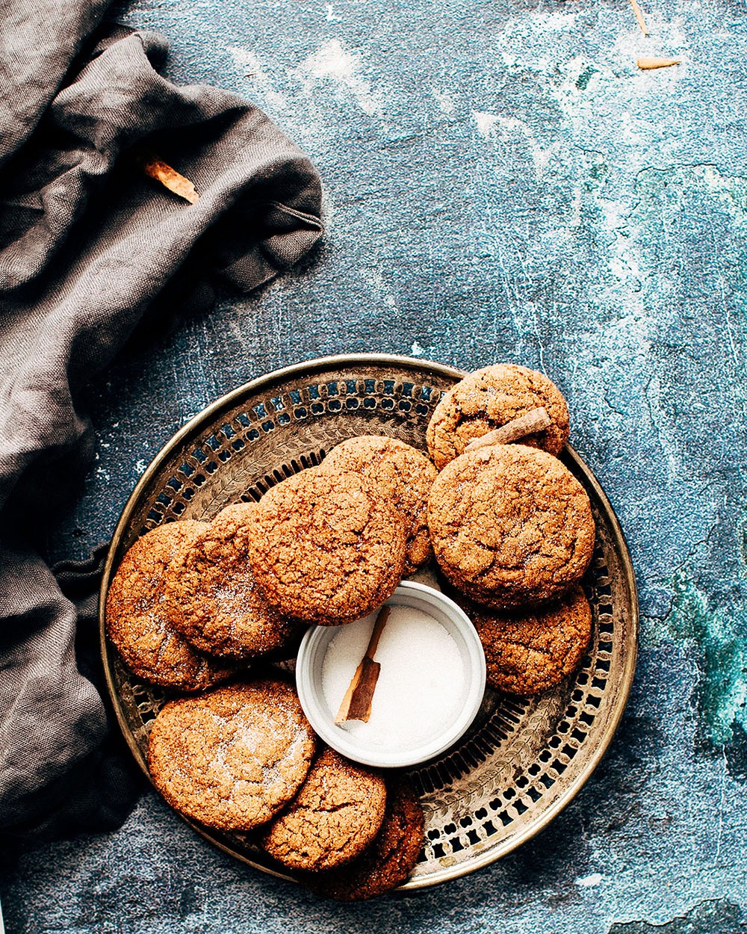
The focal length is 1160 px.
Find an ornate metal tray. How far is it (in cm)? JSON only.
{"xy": [507, 728], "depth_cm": 59.8}
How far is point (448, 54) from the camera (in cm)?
65.7
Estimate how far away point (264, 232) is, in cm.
64.5
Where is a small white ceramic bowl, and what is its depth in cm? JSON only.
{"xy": [358, 742], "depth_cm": 57.1}
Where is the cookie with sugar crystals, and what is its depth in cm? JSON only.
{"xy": [154, 615], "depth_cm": 57.8}
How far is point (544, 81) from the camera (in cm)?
65.6
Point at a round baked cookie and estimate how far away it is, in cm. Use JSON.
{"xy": [510, 525], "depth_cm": 55.2}
